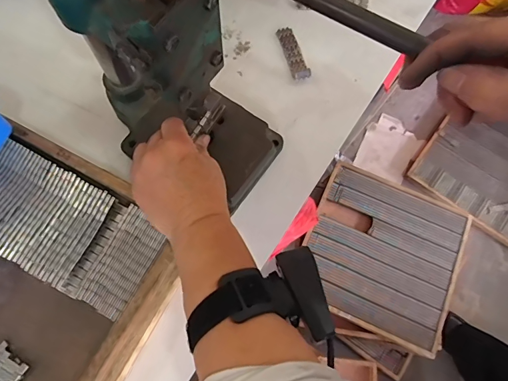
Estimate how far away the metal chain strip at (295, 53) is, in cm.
46.7
